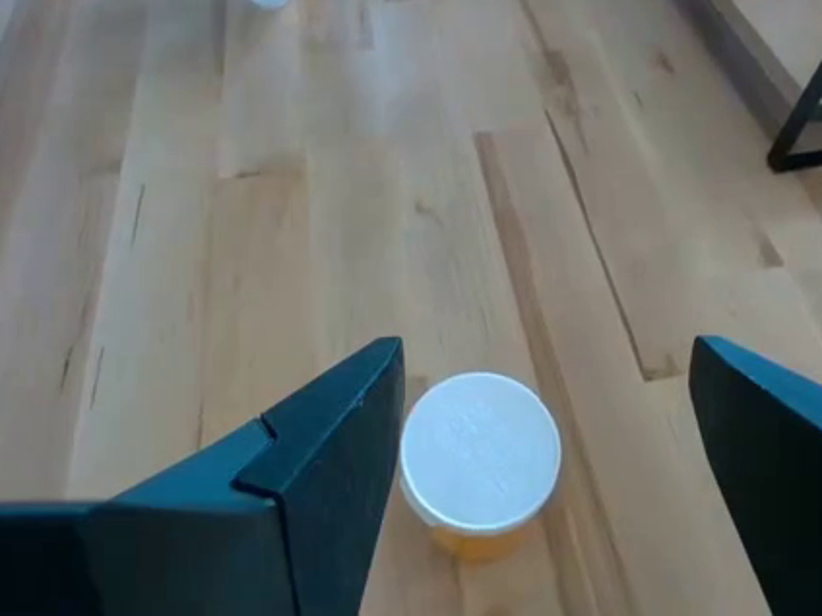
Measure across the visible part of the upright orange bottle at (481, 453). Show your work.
Actual span: about 4.6 cm
Opposite edges: (426, 523), (532, 389)
Span in pixels = sqrt((532 - 426)^2 + (523 - 389)^2) = 171 px
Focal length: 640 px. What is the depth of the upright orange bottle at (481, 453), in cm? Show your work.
Depth = focal length * actual span / span in pixels = 640 * 4.6 / 171 = 17.2 cm
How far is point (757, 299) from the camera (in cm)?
28.4
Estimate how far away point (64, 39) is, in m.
0.365
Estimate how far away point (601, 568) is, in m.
0.216
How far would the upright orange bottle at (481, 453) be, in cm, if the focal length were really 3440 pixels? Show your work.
Depth = focal length * actual span / span in pixels = 3440 * 4.6 / 171 = 92.5 cm
